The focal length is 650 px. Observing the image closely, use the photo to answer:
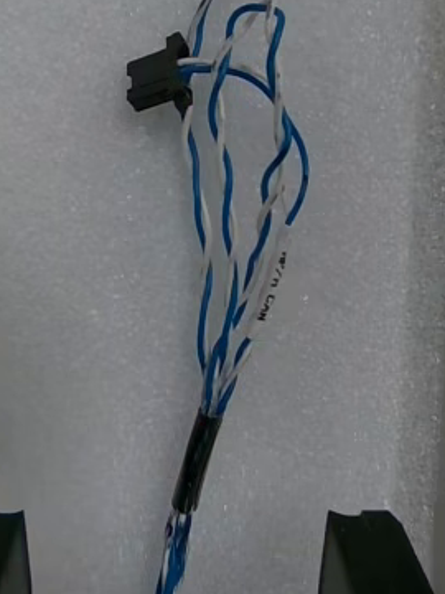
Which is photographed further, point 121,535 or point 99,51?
point 121,535

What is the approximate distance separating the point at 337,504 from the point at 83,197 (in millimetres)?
77

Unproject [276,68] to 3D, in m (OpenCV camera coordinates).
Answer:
(0.009, -0.040, 0.111)

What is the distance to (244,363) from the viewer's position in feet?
0.402

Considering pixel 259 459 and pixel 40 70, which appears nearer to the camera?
pixel 40 70

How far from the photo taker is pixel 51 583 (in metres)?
0.125

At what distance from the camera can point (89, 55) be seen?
4.11 inches

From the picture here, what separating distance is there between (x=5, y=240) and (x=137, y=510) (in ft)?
0.183

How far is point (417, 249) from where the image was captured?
12.4 centimetres

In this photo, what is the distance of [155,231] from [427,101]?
5.5 cm

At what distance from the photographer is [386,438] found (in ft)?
0.433

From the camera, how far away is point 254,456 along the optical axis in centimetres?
12.7

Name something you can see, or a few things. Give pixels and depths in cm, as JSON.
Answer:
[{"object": "black connector", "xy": [150, 84], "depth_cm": 10.2}]

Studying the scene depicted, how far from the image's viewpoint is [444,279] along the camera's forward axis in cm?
12.6

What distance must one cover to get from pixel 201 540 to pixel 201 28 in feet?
0.308

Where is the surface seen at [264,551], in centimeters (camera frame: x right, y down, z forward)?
(0.8, 4.8, 13.2)

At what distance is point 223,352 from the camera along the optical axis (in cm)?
12.1

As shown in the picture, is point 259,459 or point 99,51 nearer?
point 99,51
